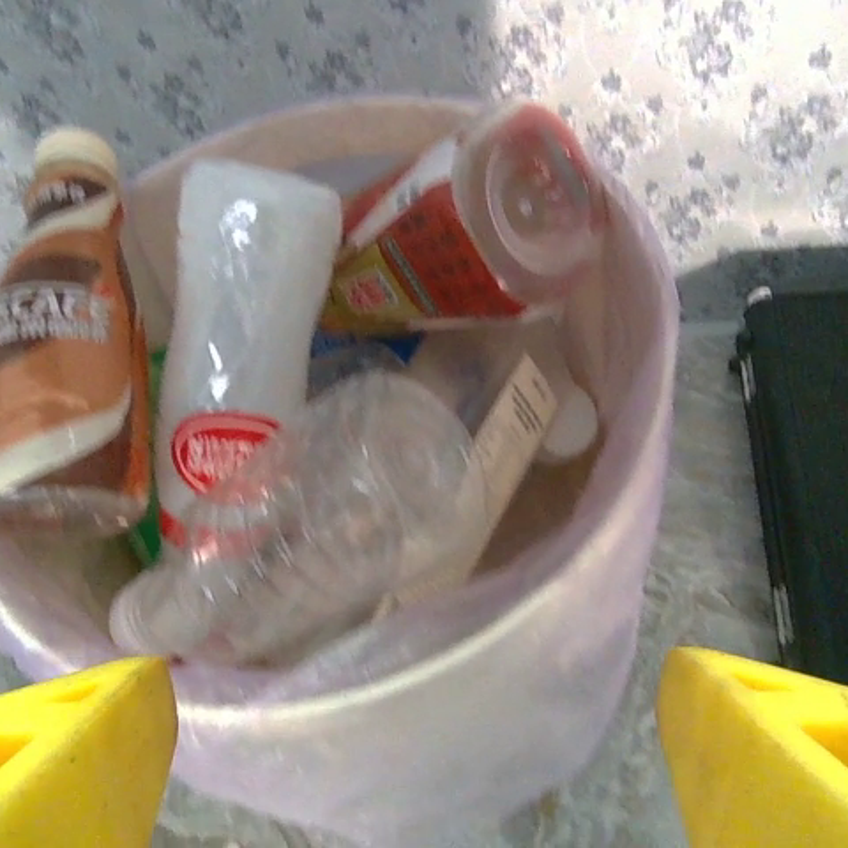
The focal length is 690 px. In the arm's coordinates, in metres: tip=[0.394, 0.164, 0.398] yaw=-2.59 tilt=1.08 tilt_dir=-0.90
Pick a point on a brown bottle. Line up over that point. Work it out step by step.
Brown bottle: at (50, 345)
Where the gripper would land: below the image
Error right in the image ≈ -0.134 m
Error up in the image ≈ 0.132 m
Image right, in the arm's axes = (cos(yaw), sin(yaw)) = (cos(-2.59), sin(-2.59)) = (-0.852, -0.524)
Image up, in the arm's axes = (-sin(yaw), cos(yaw)) = (0.524, -0.852)
Move = error right × image right + error up × image up = -0.134 × (-0.852, -0.524) + 0.132 × (0.524, -0.852) = (0.183, -0.042) m
Goal = tip + move = (0.394, 0.164) + (0.183, -0.042) = (0.577, 0.122) m
Distance to move = √(0.183² + (-0.042)²) = 0.188 m
Already lined up (within 0.02 m)? 0.188 ≥ 0.02, so no
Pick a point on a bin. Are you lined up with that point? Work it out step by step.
Bin: at (548, 654)
Where the gripper would land: below the image
Error right in the image ≈ 0.015 m
Error up in the image ≈ 0.033 m
Image right, in the arm's axes = (cos(yaw), sin(yaw)) = (cos(-2.59), sin(-2.59)) = (-0.852, -0.524)
Image up, in the arm's axes = (-sin(yaw), cos(yaw)) = (0.524, -0.852)
Move = error right × image right + error up × image up = 0.015 × (-0.852, -0.524) + 0.033 × (0.524, -0.852) = (0.005, -0.036) m
Goal = tip + move = (0.394, 0.164) + (0.005, -0.036) = (0.399, 0.128) m
Distance to move = √(0.005² + (-0.036)²) = 0.036 m
Lined up (within 0.02 m)? 0.036 ≥ 0.02, so no
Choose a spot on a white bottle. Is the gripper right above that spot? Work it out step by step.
White bottle: at (237, 354)
Where the gripper would land: below the image
Error right in the image ≈ -0.077 m
Error up in the image ≈ 0.137 m
Image right, in the arm's axes = (cos(yaw), sin(yaw)) = (cos(-2.59), sin(-2.59)) = (-0.852, -0.524)
Image up, in the arm's axes = (-sin(yaw), cos(yaw)) = (0.524, -0.852)
Move = error right × image right + error up × image up = -0.077 × (-0.852, -0.524) + 0.137 × (0.524, -0.852) = (0.137, -0.076) m
Goal = tip + move = (0.394, 0.164) + (0.137, -0.076) = (0.531, 0.088) m
Distance to move = √(0.137² + (-0.076)²) = 0.157 m
Lined up (within 0.02 m)? 0.157 ≥ 0.02, so no
